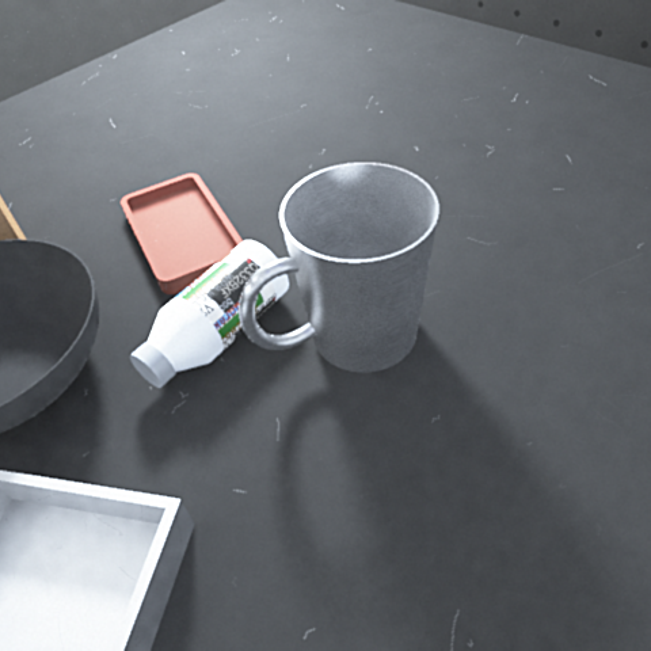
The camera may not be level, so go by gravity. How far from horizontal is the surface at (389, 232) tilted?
85°.
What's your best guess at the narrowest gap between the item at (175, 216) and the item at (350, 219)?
0.09 meters.
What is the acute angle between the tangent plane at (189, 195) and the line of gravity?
89°.
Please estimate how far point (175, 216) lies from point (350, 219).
0.20 meters.
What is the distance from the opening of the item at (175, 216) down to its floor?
0.01 meters.
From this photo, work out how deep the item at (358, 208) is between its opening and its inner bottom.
0.11 meters.
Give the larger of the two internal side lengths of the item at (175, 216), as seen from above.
0.12 meters.
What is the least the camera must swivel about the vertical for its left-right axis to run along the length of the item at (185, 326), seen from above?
52°.
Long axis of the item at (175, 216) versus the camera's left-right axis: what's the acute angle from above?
62°.
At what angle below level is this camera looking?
49°.
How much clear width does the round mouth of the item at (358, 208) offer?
0.09 meters.
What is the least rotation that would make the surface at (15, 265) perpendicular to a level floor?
24°.
